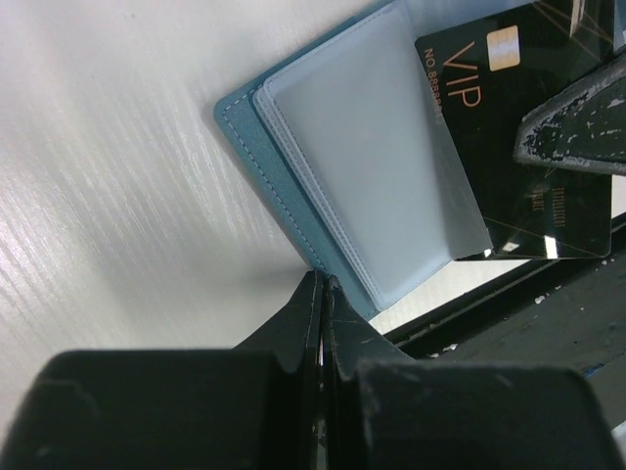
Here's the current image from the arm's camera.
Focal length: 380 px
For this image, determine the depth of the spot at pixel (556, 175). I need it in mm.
About 125 mm.
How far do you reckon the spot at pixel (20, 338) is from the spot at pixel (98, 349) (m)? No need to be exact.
0.02 m
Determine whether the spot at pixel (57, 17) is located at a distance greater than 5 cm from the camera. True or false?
true
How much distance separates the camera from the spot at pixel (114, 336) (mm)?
About 131 mm from the camera.
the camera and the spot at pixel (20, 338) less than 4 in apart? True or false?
false
